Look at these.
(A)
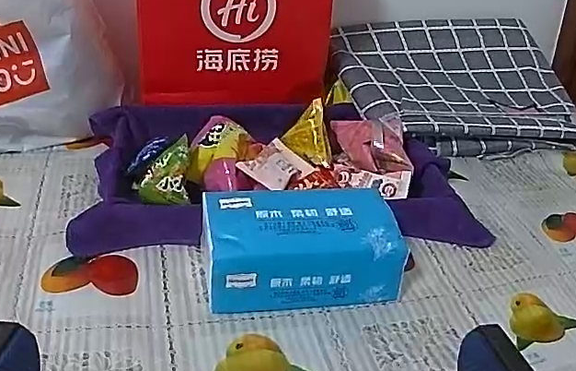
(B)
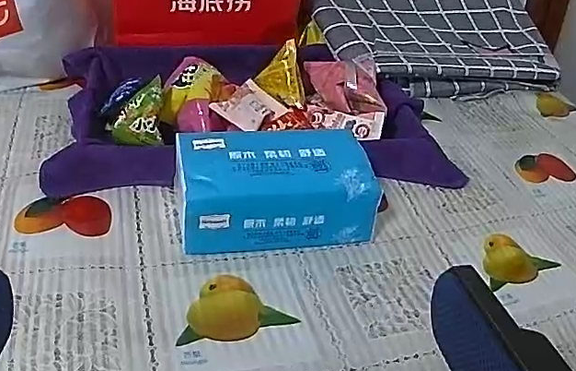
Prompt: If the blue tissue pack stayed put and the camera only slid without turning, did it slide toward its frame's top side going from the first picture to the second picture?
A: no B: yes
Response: A: no

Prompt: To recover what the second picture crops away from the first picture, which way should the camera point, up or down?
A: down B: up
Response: B: up

